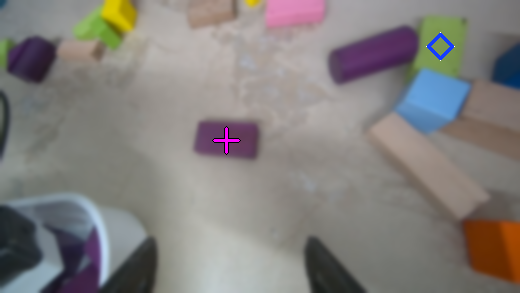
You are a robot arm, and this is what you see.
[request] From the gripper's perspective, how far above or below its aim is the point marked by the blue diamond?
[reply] It's 7.4 cm up.
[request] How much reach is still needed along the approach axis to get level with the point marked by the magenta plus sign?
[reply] Approx. 10.8 cm.
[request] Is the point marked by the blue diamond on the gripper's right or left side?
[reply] Pretty sure it's right.
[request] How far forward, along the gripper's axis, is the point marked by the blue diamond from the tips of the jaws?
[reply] Something like 12.1 cm.
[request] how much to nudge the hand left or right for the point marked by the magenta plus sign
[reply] 0.6 cm left, more or less.
